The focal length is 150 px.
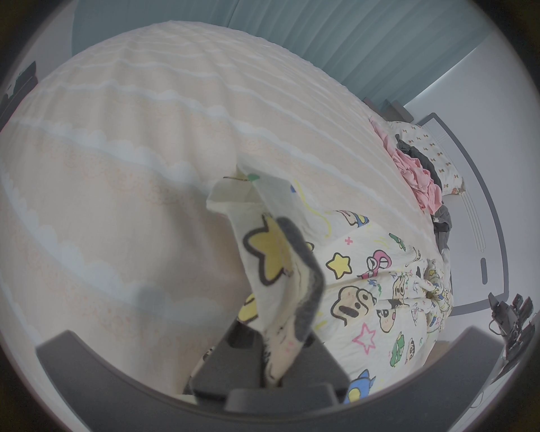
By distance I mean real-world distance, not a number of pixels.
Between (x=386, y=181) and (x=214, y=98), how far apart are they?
1.120 feet

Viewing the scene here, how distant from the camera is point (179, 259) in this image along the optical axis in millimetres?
68

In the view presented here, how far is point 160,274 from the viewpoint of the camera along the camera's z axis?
61mm

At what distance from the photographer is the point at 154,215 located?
6.9 centimetres

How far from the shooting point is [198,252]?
0.074m

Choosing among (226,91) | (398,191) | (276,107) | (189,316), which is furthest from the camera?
(398,191)

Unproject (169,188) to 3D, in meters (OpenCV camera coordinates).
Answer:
(-0.061, -0.017, 0.078)

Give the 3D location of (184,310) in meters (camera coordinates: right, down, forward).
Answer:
(-0.043, 0.048, 0.060)

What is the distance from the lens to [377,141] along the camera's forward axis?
38.5 cm

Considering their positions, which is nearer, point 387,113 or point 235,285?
point 235,285

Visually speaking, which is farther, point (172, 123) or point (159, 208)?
point (172, 123)

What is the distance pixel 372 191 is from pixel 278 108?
7.27 inches

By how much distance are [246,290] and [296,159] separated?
12.3cm

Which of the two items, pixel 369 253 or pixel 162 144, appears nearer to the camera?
pixel 162 144

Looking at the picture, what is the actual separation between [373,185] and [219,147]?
232mm

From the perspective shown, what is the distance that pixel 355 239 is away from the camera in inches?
4.47

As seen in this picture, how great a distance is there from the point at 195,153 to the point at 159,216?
5.2 cm

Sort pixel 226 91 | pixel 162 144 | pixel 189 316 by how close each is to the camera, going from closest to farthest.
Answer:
pixel 189 316 → pixel 162 144 → pixel 226 91

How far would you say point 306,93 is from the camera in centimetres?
24.7

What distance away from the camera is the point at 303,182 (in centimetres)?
12.8

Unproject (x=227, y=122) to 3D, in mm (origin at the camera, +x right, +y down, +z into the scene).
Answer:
(-39, -86, 117)

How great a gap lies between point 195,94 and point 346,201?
7.85 inches

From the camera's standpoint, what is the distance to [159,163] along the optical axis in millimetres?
79
